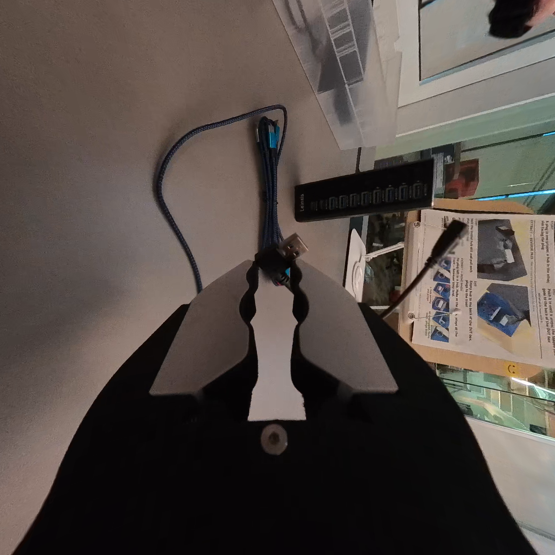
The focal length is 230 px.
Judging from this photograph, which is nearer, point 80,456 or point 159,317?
point 80,456

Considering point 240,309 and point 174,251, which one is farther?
point 174,251

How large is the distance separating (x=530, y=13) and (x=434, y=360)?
453 millimetres

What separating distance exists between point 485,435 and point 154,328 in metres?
4.30

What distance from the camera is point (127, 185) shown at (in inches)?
5.89

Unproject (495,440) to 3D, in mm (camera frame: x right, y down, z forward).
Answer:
(2680, 2006, 2857)

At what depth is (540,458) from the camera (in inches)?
104.26

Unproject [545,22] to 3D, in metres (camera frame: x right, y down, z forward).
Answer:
(2.408, -2.293, 2.093)

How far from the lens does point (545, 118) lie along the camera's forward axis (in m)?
2.46

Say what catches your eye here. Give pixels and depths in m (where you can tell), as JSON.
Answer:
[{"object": "clear plastic bin", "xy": [345, 69]}, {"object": "black USB hub", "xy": [364, 192], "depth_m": 0.279}, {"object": "USB plug", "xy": [290, 251], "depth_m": 0.136}, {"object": "bare grey table", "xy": [90, 150], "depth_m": 0.133}]

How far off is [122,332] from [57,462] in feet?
0.23

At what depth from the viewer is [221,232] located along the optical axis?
219 mm

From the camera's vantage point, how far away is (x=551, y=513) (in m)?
2.53

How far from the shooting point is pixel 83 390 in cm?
13.4

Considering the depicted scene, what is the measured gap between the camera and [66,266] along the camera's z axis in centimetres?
12.6

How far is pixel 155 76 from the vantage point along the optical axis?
16.2 cm

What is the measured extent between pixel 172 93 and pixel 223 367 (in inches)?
7.98

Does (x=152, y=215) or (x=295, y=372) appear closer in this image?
(x=295, y=372)
